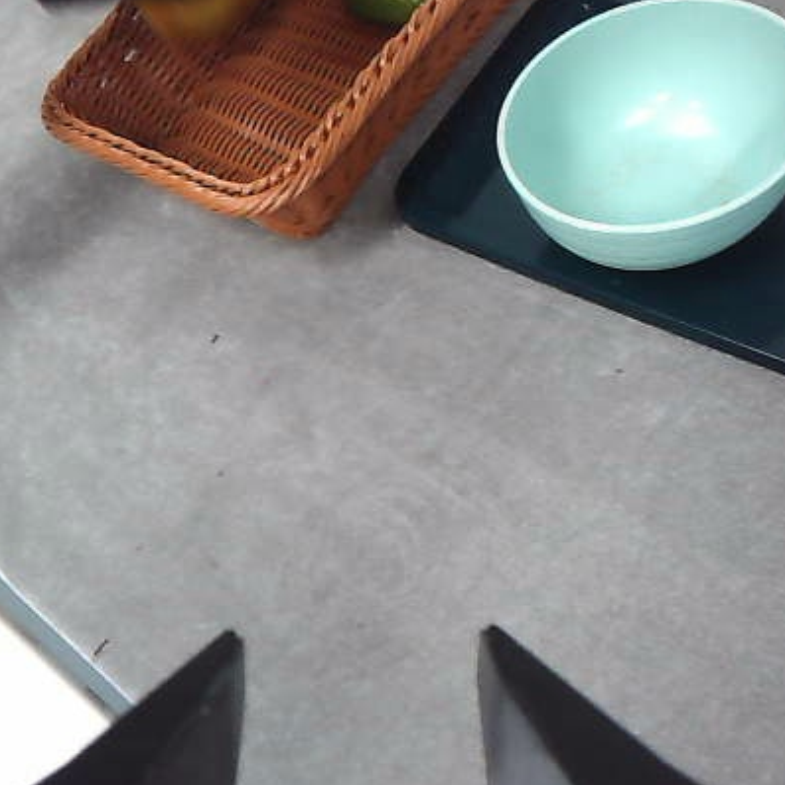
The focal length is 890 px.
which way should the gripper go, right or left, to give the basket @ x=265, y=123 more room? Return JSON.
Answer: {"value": "right"}
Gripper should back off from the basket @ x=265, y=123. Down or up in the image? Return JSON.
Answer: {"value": "down"}
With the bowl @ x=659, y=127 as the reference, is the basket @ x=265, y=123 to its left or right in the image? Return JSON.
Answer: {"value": "left"}
